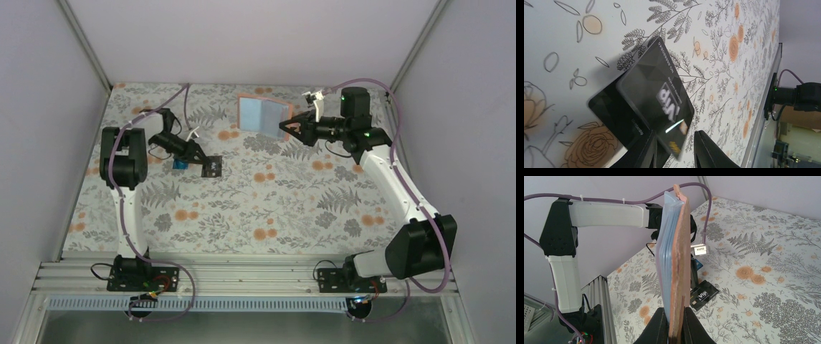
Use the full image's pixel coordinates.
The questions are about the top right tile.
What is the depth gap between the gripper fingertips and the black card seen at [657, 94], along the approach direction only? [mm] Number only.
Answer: 21
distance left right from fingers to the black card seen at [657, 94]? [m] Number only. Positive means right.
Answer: -0.013
